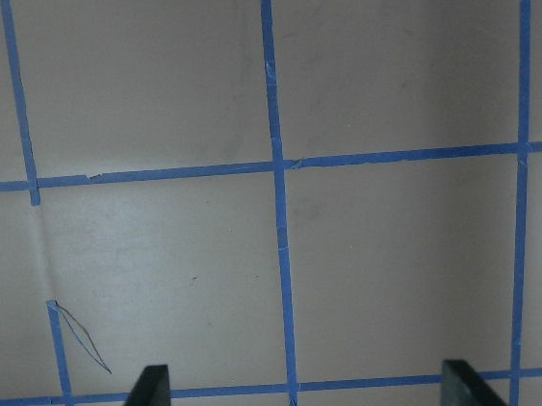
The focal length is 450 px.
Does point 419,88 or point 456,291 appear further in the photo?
point 456,291

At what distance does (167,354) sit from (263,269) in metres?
0.139

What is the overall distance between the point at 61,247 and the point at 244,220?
0.190 meters

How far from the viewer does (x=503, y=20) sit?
0.416 meters

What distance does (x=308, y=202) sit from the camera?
44.6 centimetres

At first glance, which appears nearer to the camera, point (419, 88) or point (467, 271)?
point (419, 88)

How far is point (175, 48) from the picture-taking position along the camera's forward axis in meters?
0.424

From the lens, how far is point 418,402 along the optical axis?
48.1 cm

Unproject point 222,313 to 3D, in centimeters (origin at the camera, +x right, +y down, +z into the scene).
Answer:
(-5.0, 11.6, 46.7)

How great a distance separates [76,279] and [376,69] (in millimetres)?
366

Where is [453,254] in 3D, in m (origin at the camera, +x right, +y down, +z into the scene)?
(0.185, 0.052, 0.453)

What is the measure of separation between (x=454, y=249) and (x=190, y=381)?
0.311 metres

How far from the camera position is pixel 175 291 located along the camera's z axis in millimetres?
463

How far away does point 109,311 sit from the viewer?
468 mm

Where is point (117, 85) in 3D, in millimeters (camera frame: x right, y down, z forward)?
(-146, -113, 430)

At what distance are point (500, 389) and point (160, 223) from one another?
0.402m

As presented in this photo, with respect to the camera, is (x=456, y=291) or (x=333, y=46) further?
(x=456, y=291)

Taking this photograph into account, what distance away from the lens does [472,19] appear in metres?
0.416

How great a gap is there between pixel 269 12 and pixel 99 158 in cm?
21.4

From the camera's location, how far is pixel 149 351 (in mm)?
475

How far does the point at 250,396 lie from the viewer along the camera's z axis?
1.582ft
